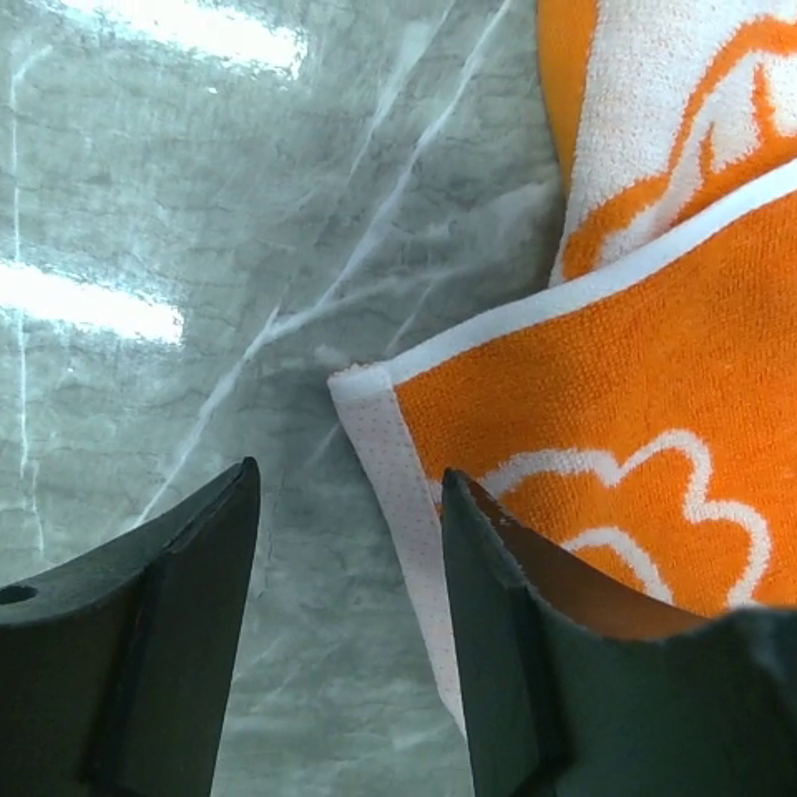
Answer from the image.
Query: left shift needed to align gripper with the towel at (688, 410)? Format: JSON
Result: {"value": false}
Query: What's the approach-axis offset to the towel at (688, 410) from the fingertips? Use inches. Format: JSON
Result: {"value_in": 1.1}
